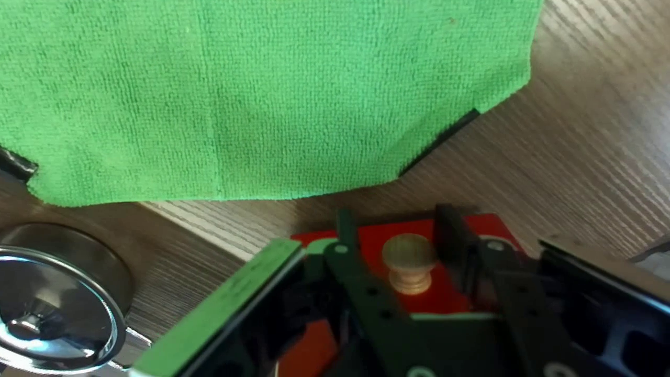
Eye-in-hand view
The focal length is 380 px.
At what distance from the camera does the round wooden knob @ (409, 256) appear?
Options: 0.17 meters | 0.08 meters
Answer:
0.17 meters
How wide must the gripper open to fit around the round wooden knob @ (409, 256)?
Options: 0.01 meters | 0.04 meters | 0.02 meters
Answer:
0.02 meters
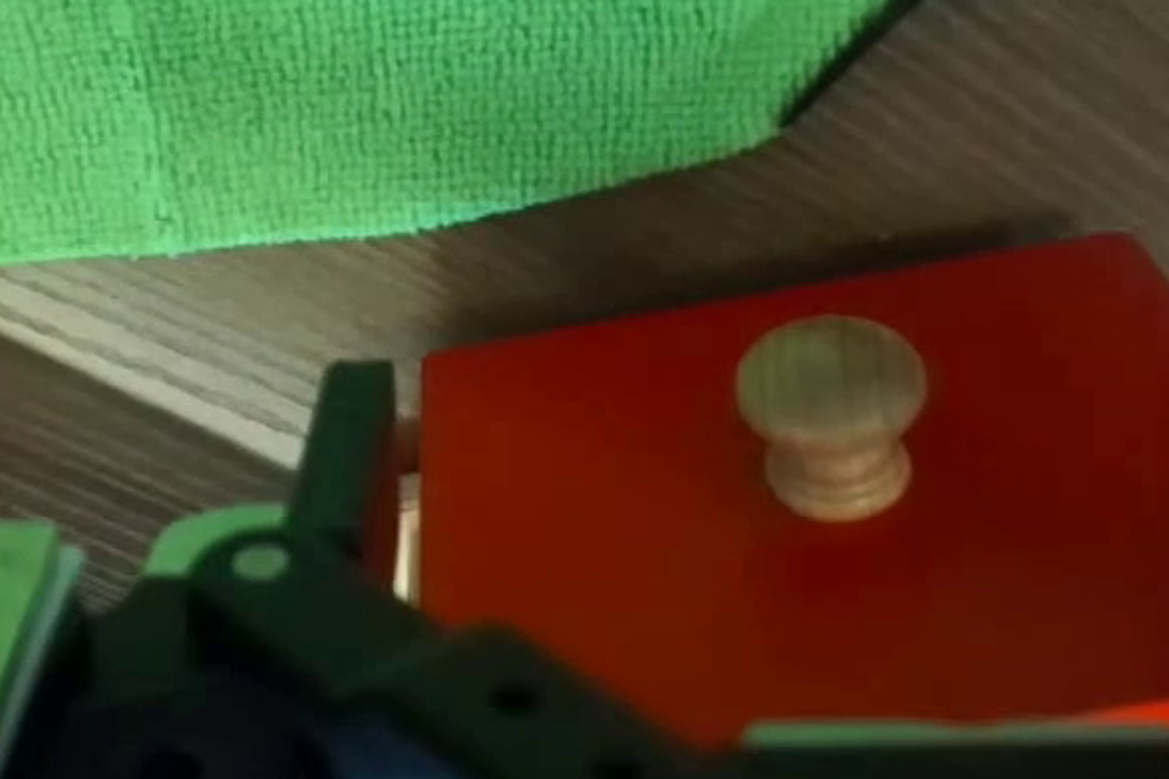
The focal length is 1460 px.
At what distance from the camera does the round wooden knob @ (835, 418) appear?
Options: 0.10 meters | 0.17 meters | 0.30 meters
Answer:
0.17 meters
